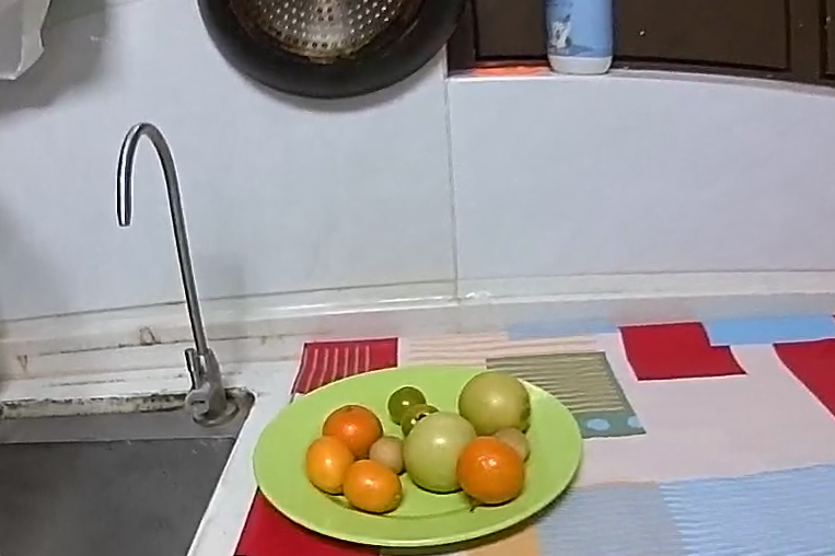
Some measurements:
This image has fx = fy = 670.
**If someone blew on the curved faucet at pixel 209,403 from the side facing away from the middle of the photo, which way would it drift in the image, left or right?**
right

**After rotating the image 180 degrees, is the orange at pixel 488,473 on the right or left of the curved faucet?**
left

